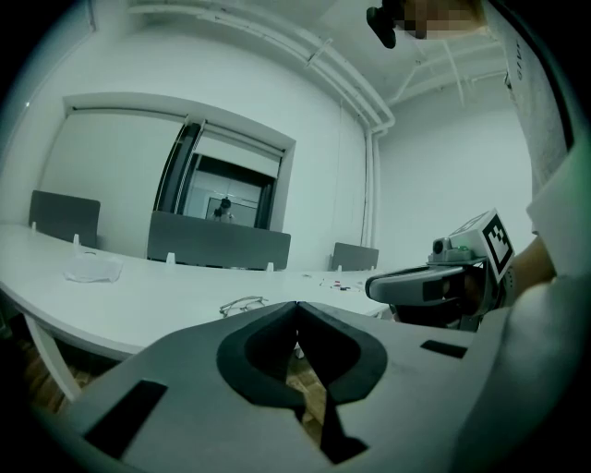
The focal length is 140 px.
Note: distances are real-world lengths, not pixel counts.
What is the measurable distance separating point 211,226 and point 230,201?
2.127 ft

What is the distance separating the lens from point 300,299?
0.514 m

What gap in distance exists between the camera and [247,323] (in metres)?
0.066

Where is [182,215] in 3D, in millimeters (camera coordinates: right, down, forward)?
(-601, -98, 609)

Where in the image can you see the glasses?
(243,304)

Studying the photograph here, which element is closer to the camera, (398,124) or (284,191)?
(284,191)

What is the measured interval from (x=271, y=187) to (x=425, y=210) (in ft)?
5.649

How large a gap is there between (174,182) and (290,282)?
42.29 inches

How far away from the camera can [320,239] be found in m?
1.253

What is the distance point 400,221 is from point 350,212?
0.684m

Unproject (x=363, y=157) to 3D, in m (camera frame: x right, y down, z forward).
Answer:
(0.938, -1.087, 1.720)

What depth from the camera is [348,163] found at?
1.507m

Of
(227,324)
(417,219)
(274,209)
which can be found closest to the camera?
(227,324)

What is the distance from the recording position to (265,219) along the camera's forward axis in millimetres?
1246

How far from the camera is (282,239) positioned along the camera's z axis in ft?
3.029

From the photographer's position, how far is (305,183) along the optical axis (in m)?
1.135

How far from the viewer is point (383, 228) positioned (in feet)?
5.476

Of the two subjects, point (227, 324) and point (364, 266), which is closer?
point (227, 324)
